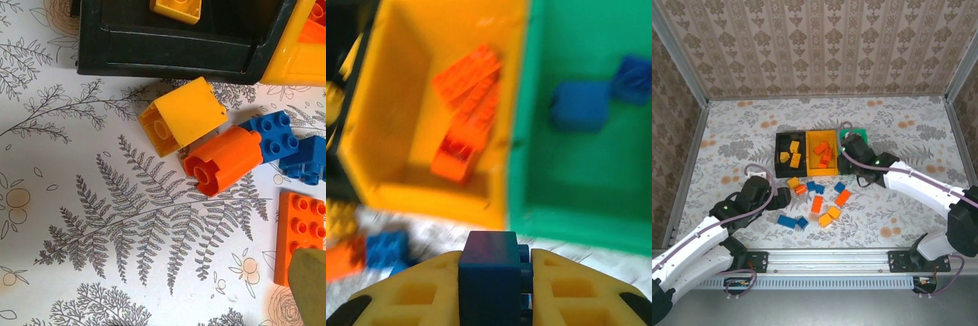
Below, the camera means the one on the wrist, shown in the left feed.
(1) 0.07 m forward along the gripper axis — would that still leave it short of the yellow brick at (183, 114)? (Y/N)
Solution: Y
(2) 0.05 m forward along the gripper axis — would that still leave it short of the orange brick at (223, 159)? (Y/N)
Solution: Y
(3) What up/down adjustment of the end effector, in its own frame, centers it on the yellow brick at (183, 114)?
Solution: 0.015 m up
